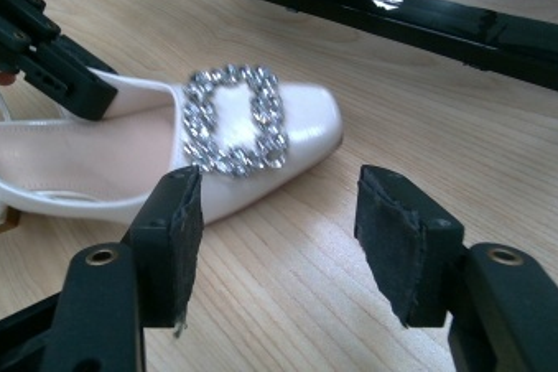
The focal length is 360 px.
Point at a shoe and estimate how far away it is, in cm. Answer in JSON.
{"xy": [241, 124], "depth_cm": 15.5}
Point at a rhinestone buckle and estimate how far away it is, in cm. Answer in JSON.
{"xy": [236, 162], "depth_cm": 14.6}
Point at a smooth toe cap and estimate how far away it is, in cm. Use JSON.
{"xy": [313, 117], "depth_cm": 15.8}
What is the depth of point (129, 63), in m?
0.278
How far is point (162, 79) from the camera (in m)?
0.255
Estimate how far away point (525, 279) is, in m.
0.062
